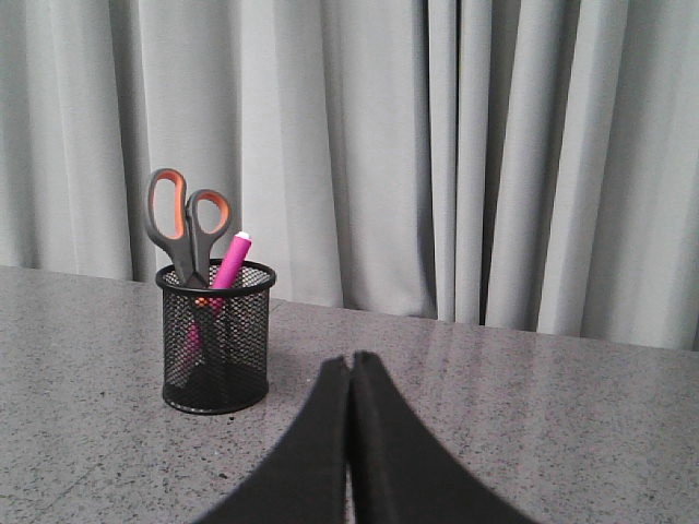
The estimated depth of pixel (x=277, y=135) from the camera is 61.1 cm.
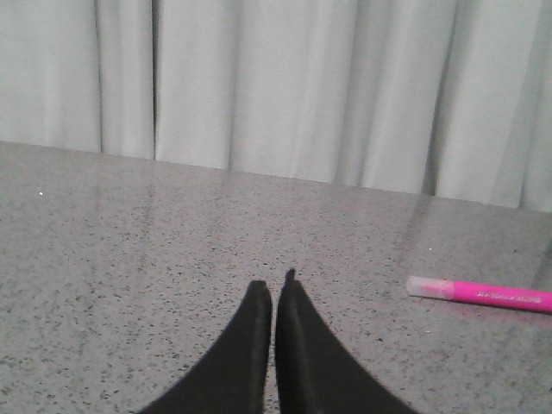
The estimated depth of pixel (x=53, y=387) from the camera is 20.7 cm.
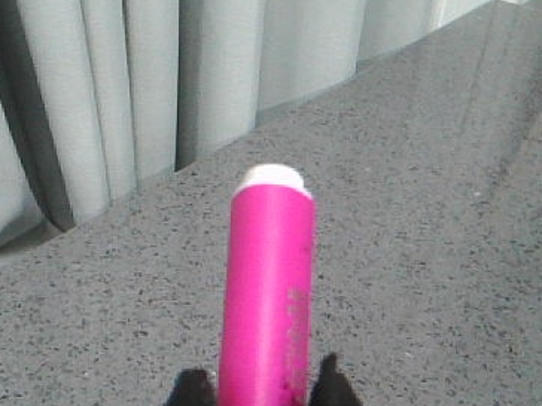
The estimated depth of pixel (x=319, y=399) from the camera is 9.9 cm.
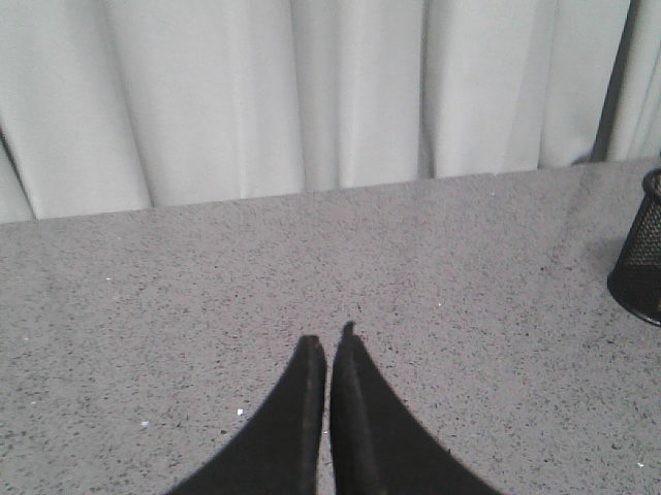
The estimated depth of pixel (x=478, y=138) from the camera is 56.4 cm.
